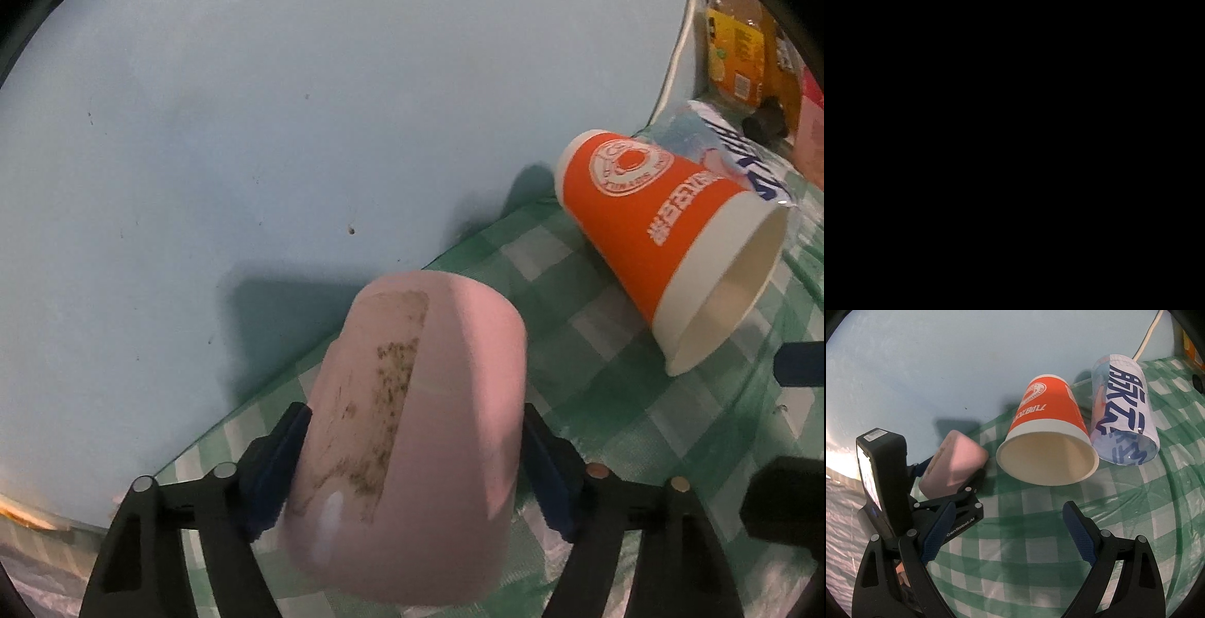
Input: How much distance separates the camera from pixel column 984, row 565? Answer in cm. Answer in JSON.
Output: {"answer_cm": 15.9}
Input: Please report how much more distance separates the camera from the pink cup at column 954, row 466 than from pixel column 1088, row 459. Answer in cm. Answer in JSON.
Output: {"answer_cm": 6.3}
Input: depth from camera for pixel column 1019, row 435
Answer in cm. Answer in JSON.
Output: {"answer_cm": 9.4}
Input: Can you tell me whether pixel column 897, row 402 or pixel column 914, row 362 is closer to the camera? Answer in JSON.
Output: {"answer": "pixel column 914, row 362"}
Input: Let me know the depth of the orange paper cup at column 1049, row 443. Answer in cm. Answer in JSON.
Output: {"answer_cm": 16.3}
